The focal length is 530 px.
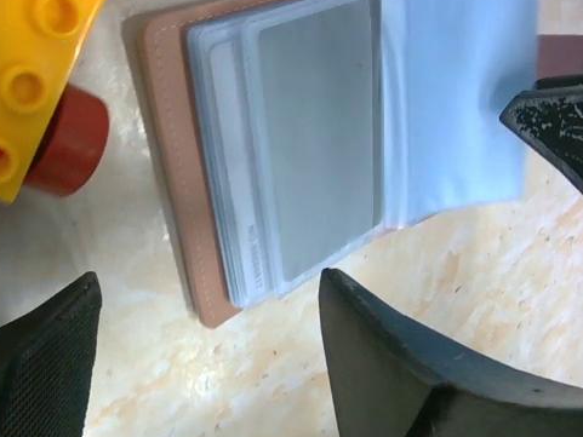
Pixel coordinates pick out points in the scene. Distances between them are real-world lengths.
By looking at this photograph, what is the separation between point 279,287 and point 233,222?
0.034 m

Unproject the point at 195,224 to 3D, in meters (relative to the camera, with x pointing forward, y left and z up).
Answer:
(0.164, 0.031, -0.002)

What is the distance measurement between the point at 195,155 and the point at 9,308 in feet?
0.229

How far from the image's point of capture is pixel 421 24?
188 mm

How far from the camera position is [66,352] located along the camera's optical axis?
0.104 m

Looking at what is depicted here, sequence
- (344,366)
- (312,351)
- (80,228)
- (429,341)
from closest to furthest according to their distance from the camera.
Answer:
1. (429,341)
2. (344,366)
3. (80,228)
4. (312,351)

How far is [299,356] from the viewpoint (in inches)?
8.95

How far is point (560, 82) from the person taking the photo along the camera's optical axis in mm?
202

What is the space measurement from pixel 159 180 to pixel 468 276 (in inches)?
7.52

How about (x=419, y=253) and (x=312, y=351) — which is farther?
(x=419, y=253)

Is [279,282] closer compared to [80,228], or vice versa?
[80,228]

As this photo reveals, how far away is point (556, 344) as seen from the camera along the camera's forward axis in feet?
1.297

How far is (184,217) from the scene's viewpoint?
160mm

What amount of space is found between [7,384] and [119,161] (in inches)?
3.30

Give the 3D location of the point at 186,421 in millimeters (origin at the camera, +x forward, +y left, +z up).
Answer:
(199, 41, -79)

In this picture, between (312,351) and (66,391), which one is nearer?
(66,391)

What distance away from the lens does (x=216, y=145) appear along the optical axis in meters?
0.152

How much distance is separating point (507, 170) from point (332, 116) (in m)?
0.092

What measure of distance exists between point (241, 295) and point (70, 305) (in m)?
0.074

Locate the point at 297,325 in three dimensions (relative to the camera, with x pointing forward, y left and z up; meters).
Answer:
(0.220, -0.002, -0.044)

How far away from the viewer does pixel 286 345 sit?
8.64 inches

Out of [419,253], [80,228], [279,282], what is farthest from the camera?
[419,253]

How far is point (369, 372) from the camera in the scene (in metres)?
0.106
